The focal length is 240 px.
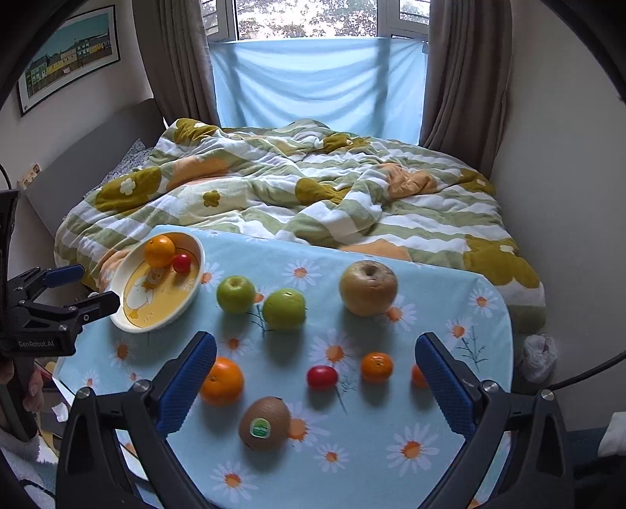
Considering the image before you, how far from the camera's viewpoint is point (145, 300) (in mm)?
321

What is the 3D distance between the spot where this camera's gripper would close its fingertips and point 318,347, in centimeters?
16.6

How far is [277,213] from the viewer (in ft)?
2.402

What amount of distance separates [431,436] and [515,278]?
42.2 cm

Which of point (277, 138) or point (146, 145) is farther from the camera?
point (146, 145)

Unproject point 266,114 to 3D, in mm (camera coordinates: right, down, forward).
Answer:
(-305, -994, 1315)

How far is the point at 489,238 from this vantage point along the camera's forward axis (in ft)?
1.871

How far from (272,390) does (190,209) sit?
703mm

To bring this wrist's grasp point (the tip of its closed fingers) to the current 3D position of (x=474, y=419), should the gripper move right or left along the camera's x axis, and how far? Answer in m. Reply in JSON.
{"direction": "right", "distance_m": 0.053}

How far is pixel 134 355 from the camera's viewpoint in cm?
26.9

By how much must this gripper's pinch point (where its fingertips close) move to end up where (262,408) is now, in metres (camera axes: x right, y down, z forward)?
(-0.053, 0.106, 0.081)

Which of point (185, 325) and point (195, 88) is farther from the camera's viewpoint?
point (195, 88)

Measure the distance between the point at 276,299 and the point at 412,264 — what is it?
0.226 metres

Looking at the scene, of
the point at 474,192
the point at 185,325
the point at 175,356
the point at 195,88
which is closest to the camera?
the point at 175,356

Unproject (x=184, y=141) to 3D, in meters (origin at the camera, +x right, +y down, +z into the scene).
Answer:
(-0.609, -0.596, 0.902)

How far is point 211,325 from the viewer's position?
0.304 meters

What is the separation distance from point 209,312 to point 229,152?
759 mm

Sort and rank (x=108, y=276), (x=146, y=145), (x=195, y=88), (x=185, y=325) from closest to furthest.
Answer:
(x=185, y=325) → (x=108, y=276) → (x=195, y=88) → (x=146, y=145)

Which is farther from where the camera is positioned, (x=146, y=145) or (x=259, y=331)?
(x=146, y=145)

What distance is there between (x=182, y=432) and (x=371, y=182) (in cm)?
78.4

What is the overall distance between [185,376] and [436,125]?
1.424 meters

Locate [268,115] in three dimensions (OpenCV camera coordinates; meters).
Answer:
(-0.292, -0.986, 1.320)

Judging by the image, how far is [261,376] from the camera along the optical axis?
0.262 meters

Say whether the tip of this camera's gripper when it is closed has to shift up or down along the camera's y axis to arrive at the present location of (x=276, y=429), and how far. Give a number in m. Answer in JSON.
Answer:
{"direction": "down", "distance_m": 0.123}

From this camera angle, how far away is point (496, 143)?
85.3 centimetres

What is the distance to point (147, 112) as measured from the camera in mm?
1060

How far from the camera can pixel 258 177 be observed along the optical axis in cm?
83.3
